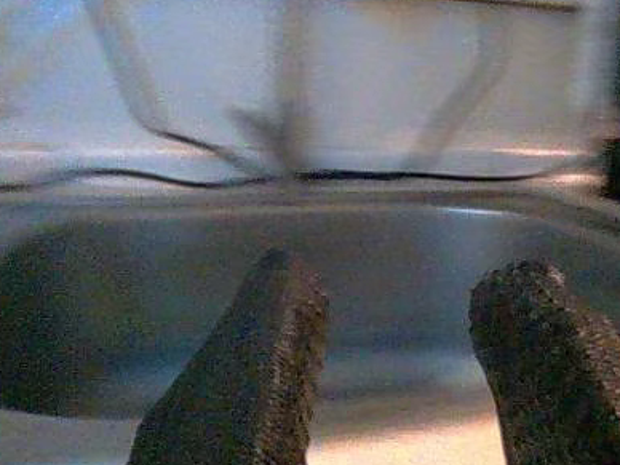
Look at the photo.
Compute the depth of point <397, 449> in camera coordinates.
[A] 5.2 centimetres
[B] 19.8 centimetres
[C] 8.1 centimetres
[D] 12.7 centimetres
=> B
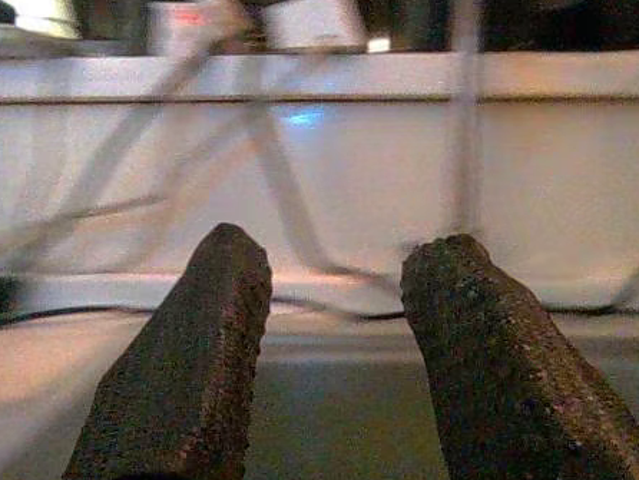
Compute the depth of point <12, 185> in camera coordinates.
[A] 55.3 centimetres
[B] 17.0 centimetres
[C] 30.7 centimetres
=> A
